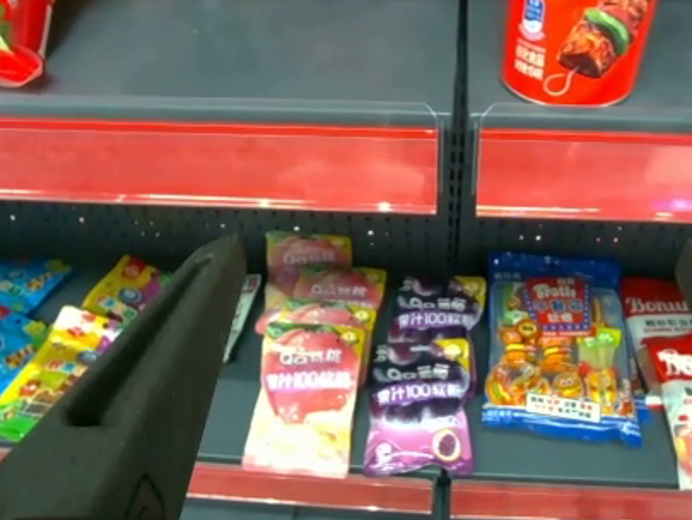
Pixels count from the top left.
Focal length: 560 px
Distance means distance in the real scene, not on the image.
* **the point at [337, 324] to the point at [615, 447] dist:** 327 millimetres
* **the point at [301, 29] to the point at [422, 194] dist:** 140 millimetres
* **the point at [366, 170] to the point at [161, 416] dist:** 186 millimetres
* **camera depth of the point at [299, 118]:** 262 millimetres
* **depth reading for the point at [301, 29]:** 331 millimetres
